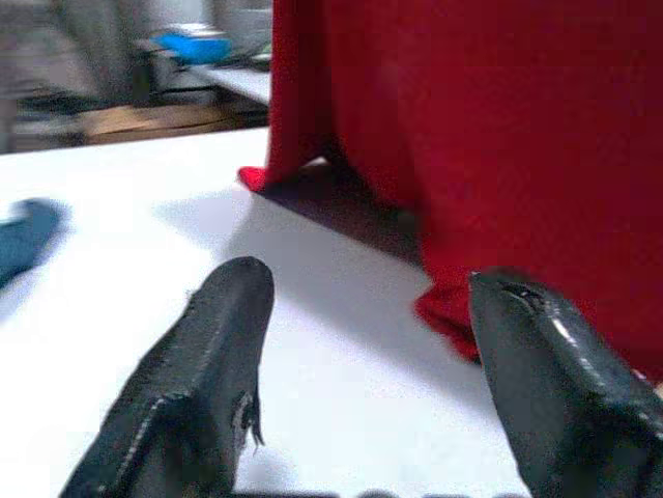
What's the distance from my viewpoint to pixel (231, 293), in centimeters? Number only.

7.9

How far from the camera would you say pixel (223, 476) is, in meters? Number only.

0.067

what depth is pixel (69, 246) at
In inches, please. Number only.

16.0

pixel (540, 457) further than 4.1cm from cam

Yep

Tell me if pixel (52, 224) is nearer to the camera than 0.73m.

Yep

